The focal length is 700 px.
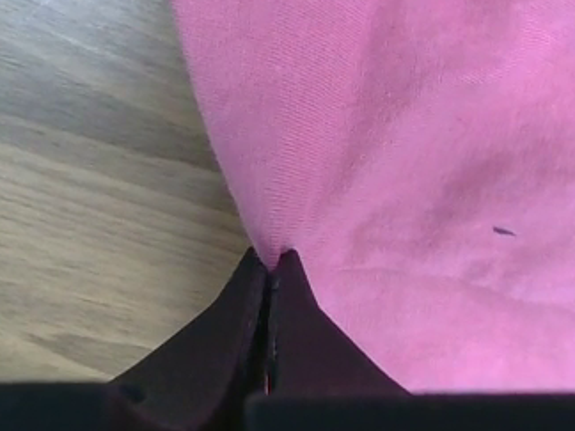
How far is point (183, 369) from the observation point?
0.085 metres

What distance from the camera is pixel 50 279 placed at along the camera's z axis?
18.6 cm

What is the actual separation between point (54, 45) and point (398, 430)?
14.0 cm

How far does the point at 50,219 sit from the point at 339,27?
86 mm

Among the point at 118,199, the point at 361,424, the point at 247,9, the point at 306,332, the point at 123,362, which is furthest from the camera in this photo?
the point at 123,362

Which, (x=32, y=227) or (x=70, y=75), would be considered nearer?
(x=70, y=75)

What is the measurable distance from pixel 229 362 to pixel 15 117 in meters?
0.100

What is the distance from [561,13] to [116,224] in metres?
0.118

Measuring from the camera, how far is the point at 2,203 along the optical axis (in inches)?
6.78

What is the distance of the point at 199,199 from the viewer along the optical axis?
0.175m

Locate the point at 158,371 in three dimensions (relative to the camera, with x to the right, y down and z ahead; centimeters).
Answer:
(-1.5, 1.9, 8.5)

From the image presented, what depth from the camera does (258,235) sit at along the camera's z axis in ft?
0.531

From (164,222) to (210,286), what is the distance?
0.023m

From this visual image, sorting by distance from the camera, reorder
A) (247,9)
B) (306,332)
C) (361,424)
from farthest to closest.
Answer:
(247,9) > (306,332) > (361,424)

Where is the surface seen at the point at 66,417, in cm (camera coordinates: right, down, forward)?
(-1.1, 1.0, 3.4)

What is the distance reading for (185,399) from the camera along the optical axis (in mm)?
74

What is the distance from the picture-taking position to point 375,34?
0.152m

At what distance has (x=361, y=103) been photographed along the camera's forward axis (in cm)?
15.8

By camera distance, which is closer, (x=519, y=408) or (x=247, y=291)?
(x=519, y=408)

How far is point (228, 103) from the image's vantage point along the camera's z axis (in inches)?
6.07

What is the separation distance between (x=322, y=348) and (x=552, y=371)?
142 millimetres

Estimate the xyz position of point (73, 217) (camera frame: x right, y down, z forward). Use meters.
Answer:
(-0.054, 0.000, 0.176)

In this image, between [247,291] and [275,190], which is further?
[275,190]
